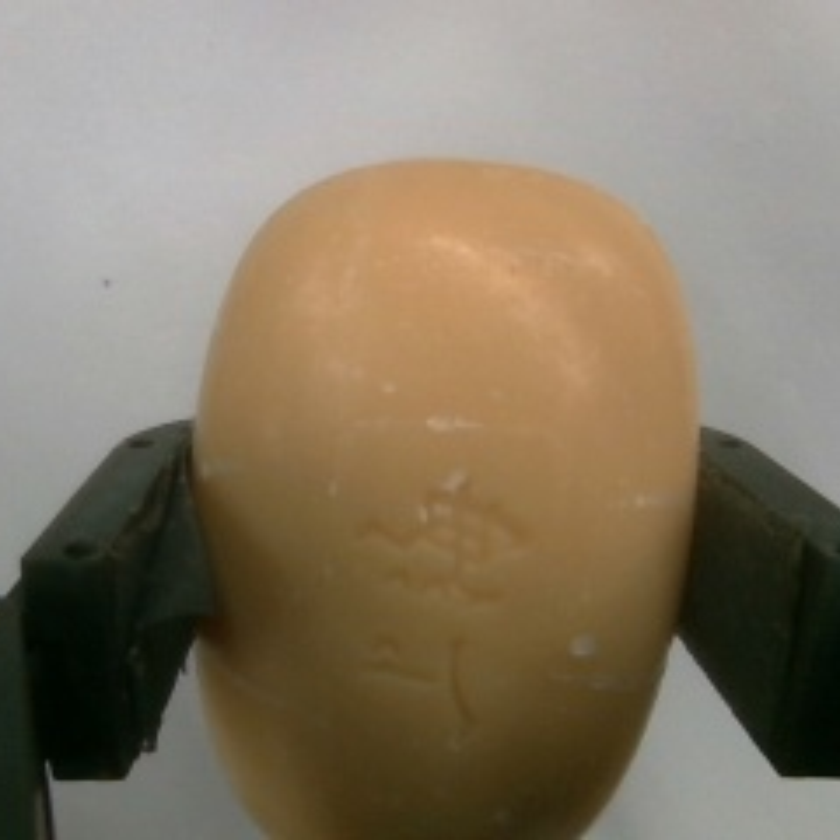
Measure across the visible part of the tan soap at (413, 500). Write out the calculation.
Real span ≈ 5.5 cm
Edges: (197, 500), (691, 500)
Span in the image = 691 − 197 = 494 px
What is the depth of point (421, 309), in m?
0.08
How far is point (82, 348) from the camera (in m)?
0.15
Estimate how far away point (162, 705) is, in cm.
7.9
